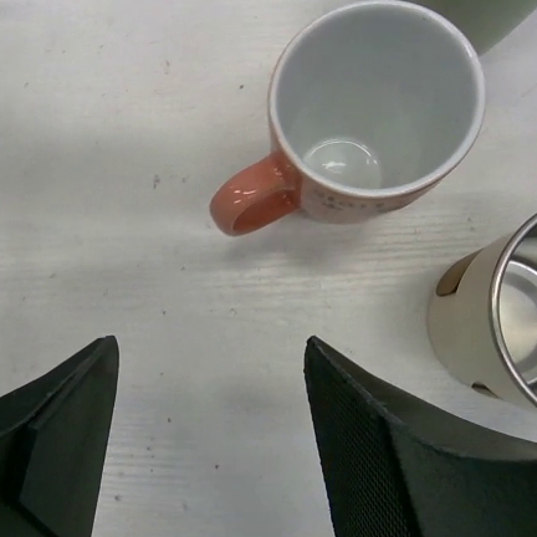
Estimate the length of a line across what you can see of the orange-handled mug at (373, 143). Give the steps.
Real size ≈ 6.2 cm
Edge pixels: (269, 93), (442, 176)
Size in the image = √((442 - 269)² + (176 - 93)²) = 192 px
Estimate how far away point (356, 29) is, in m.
0.169
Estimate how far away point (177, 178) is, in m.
0.253
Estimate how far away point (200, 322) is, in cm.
24.2
